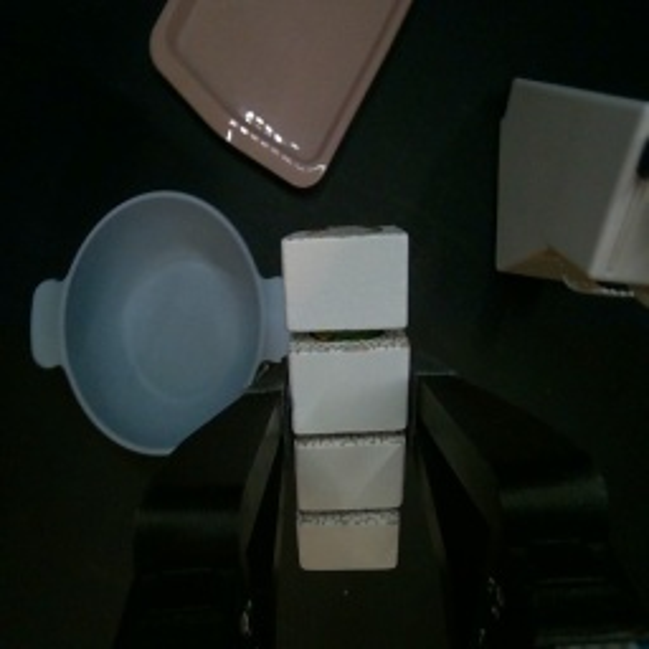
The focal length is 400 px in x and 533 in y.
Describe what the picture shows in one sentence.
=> A black gripper is positioned around a line of white blocks on a dark surface, with a blue-grey bowl, a pinkish tray and a white boxy object nearby.
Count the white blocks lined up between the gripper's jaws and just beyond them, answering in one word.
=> Four
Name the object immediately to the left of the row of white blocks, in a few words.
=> a blue-grey bowl with handles
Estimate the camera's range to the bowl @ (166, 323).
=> ~27.8 cm
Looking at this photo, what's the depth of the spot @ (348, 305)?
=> ~11.0 cm
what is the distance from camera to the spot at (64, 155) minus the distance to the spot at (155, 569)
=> ~22.6 cm
